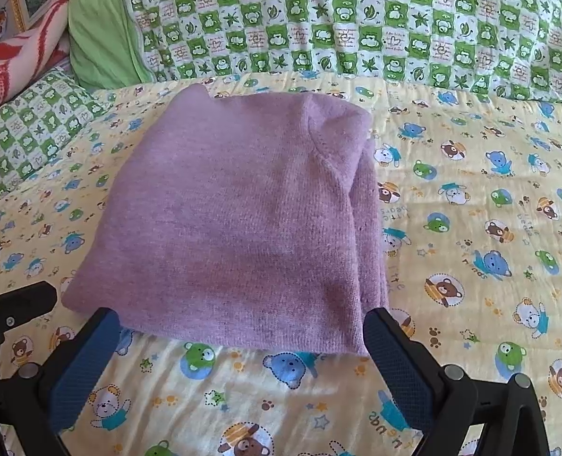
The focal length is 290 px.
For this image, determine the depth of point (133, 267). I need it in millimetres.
191 mm
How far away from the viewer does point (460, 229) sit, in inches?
9.2 in
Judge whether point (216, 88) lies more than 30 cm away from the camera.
yes
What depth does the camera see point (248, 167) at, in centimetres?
22.5 cm
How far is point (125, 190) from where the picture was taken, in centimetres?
21.2 cm
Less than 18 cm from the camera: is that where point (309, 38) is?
no
